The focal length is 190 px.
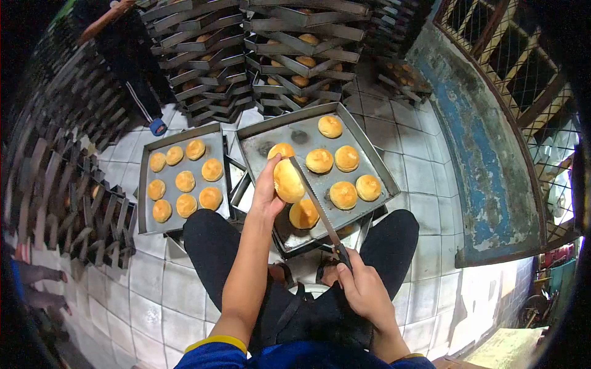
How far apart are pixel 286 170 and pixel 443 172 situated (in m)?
1.478

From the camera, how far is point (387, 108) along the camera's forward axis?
1406 mm

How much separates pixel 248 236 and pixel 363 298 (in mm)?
255

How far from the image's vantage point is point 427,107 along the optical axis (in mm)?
1377

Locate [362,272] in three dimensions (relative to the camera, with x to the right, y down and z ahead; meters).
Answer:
(0.113, 0.145, 0.288)

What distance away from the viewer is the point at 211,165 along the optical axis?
0.723 metres

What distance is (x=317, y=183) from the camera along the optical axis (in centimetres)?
64.6

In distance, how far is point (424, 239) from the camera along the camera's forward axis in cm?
101.9

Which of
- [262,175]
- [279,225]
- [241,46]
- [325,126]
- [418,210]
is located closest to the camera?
[262,175]

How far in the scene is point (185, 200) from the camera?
0.652m

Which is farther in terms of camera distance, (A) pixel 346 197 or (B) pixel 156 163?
(B) pixel 156 163

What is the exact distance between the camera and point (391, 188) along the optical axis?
640mm

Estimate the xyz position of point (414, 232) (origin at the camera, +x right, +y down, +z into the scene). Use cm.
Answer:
(34.1, 12.9, 46.3)

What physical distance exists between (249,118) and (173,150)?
607mm

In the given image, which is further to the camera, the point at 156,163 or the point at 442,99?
the point at 442,99

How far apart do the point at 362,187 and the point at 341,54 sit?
58.6 centimetres

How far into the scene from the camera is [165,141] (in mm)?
724

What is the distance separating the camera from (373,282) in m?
0.278

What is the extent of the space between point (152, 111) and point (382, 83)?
1.998 metres

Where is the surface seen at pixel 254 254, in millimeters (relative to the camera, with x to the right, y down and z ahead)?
(-83, 137, 371)

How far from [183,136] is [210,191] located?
1.043 feet

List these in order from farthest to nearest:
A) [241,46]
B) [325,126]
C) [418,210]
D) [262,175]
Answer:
[418,210] > [241,46] > [325,126] > [262,175]

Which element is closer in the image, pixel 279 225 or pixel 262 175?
pixel 262 175
